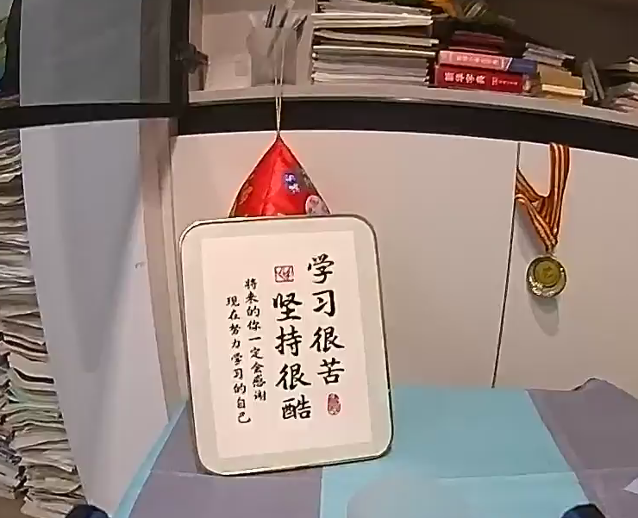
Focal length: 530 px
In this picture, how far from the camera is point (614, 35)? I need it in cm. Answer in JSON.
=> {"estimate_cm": 87.7}
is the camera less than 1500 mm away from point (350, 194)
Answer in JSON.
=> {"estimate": true}
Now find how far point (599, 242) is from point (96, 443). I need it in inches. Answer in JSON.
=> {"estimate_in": 36.9}
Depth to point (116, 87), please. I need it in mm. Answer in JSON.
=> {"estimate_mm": 669}
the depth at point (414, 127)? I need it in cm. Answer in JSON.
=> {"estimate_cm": 75.8}
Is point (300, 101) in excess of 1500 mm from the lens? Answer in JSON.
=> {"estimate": false}
